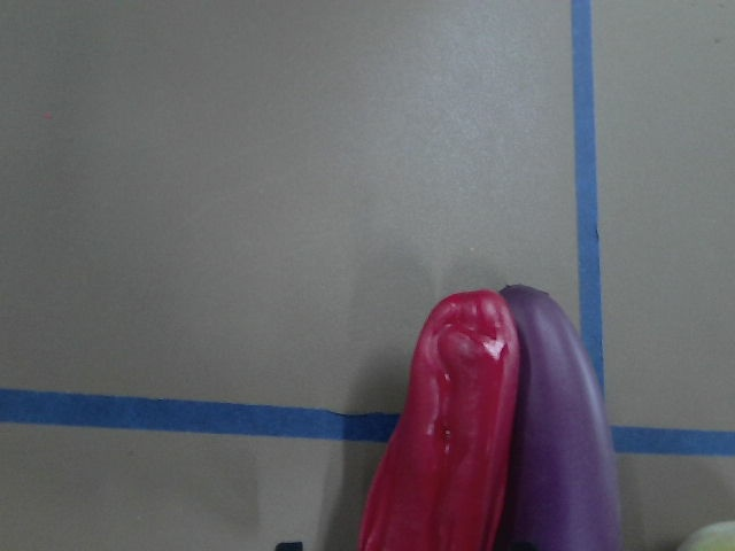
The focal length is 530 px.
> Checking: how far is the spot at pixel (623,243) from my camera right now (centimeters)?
Approximately 22.2 cm.
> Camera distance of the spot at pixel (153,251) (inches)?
Its depth is about 7.1 in.
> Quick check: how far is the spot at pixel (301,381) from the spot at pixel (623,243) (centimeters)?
I'd say 14.4 cm.
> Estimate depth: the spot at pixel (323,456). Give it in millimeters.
Its depth is about 182 mm.
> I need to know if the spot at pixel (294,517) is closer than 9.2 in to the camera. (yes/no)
yes
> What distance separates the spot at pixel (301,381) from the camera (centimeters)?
I'd say 18.4 cm.
